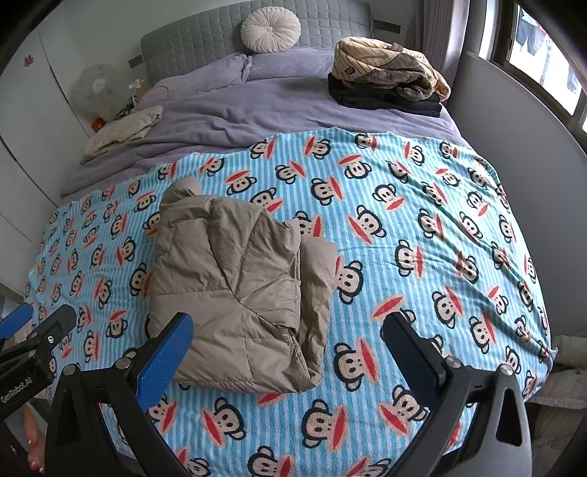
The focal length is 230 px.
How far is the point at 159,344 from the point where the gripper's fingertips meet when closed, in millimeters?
75

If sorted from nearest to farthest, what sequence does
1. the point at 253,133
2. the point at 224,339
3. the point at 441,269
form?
the point at 224,339, the point at 441,269, the point at 253,133

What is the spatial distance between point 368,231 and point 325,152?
0.251 metres

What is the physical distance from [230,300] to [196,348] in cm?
7.9

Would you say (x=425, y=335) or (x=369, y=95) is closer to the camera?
(x=425, y=335)

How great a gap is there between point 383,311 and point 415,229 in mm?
196

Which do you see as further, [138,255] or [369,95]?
[369,95]

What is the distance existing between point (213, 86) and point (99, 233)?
3.190ft

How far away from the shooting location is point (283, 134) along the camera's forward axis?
0.570 m

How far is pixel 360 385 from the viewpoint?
11.42 inches

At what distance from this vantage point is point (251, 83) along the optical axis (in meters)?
0.806

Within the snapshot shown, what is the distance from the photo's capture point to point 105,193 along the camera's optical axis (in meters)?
0.588

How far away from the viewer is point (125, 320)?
375 mm

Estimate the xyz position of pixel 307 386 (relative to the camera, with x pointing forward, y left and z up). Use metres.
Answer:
(0.242, -0.024, -0.170)

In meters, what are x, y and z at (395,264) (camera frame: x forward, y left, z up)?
(0.390, -0.204, -0.028)

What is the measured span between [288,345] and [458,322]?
0.330m

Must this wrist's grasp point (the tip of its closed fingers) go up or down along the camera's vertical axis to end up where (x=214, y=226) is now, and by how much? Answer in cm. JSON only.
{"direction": "up", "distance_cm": 7.0}

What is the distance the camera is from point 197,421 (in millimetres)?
270

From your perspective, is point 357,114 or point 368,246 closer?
point 368,246

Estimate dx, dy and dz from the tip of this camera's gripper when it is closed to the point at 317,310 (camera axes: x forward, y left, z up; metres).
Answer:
(0.170, -0.040, -0.046)

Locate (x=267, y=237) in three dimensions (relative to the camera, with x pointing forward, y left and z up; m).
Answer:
(0.299, 0.027, 0.017)

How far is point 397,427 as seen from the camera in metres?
0.238

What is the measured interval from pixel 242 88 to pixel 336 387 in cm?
108.3

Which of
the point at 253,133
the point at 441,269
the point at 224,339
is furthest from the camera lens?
the point at 253,133

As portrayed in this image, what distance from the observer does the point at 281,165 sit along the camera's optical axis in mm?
543

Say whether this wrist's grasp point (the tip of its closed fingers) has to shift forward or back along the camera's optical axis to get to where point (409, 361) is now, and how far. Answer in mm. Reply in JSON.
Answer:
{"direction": "back", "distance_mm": 51}

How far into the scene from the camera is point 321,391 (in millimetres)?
294
